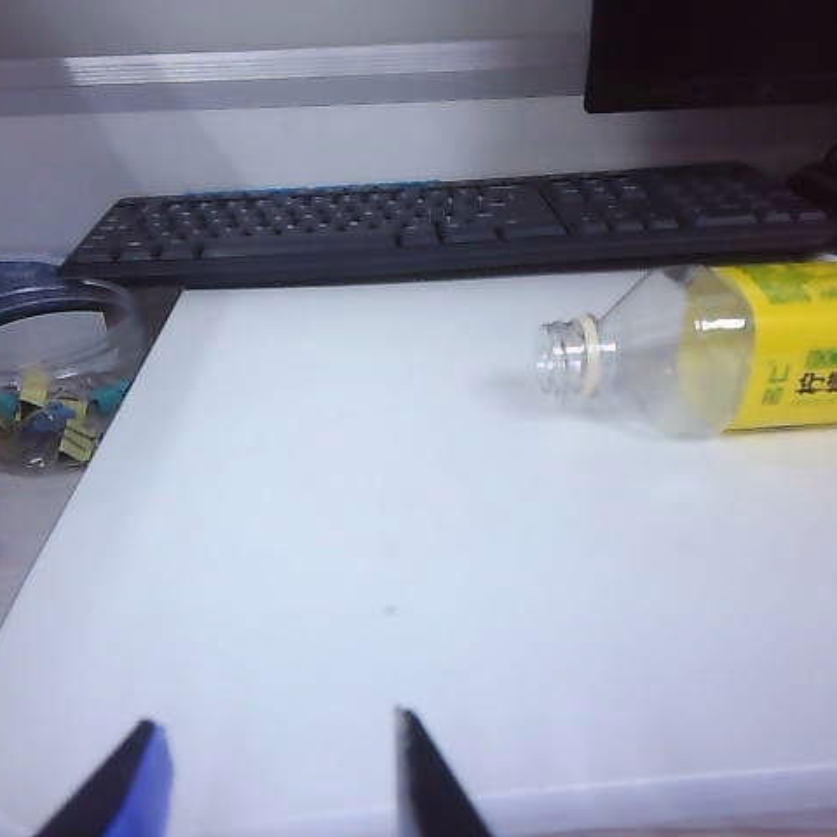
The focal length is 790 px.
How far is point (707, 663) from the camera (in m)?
0.224
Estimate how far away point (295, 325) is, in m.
0.420
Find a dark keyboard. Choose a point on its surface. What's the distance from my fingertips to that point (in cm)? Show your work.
Where the fingertips would meet: at (280, 738), depth ≈ 9.5 cm
Dark keyboard: at (682, 213), depth ≈ 46.1 cm
Ahead = object depth − fingertip depth = 46.1 − 9.5 = 36.6 cm
Right of the fingertips ≈ 19.7 cm
Down from the fingertips ≈ -15.8 cm
Distance = √(ahead² + right² + down²) = √(36.6² + 19.7² + (-15.8)²) = 44.5 cm
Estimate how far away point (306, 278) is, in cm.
45.8
